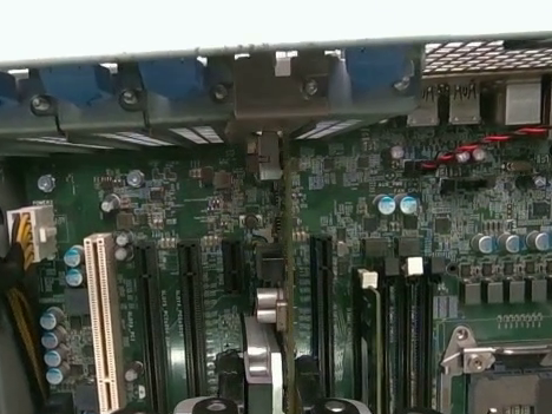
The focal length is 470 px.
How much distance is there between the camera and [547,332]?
0.755ft

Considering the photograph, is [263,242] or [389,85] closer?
[389,85]

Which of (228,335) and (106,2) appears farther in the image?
(228,335)

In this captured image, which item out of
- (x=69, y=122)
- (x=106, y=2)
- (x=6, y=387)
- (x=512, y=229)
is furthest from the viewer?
(x=512, y=229)

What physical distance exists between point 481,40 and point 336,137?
149 mm

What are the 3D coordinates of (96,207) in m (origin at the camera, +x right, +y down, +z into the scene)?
(-0.084, 0.000, 0.211)

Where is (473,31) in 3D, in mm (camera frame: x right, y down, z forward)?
(27, -24, 66)

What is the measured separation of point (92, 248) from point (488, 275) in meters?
0.18

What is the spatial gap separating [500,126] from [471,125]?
12mm

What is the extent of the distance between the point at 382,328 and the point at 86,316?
0.463ft

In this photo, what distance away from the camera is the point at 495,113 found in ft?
0.66

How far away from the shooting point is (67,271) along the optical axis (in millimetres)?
208

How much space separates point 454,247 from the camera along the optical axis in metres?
0.22

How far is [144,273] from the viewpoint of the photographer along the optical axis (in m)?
0.21

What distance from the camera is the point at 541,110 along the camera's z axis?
7.72 inches

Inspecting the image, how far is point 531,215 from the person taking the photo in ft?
0.74

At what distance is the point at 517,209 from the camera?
8.84 inches

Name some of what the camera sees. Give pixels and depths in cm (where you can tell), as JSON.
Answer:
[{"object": "green motherboard", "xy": [207, 231], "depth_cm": 21.6}, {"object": "gpu", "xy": [264, 352]}, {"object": "processor socket", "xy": [526, 373], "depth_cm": 23.0}]
